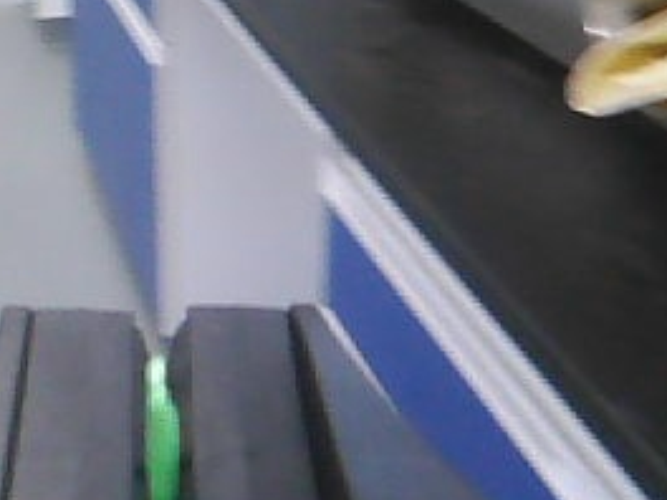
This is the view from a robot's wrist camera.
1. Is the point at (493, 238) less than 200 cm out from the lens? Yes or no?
yes
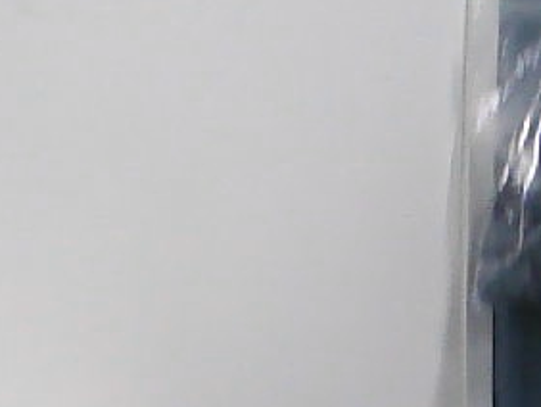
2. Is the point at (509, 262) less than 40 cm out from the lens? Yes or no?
no
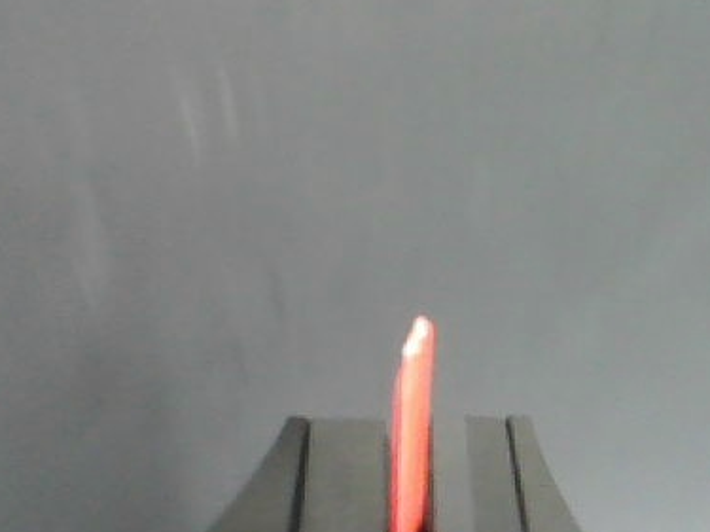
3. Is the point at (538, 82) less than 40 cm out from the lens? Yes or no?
yes
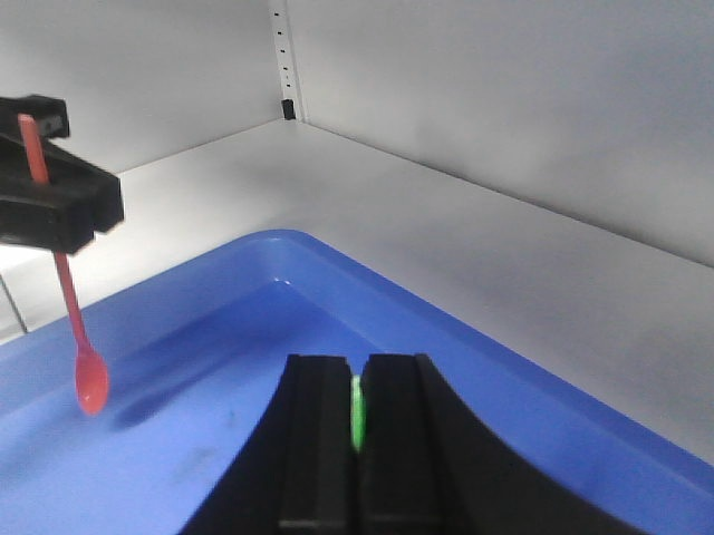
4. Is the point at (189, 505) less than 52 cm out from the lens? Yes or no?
yes
